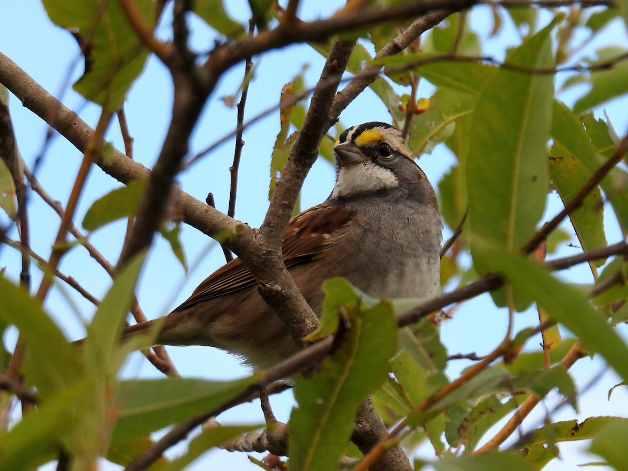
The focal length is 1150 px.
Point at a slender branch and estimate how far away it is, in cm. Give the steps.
Pixel: (288, 193)
Endpoints: (291, 334), (338, 40)
Size in pixels = √((338 − 291)² + (334 − 40)²) = 298 px
True size ≈ 11.6 cm
Depth = focal length × true size / size in pixels = 1150 × 11.6 / 298 = 44.8 cm
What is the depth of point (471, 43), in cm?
56.4
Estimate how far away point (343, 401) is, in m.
0.33
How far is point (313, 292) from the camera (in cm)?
60.4
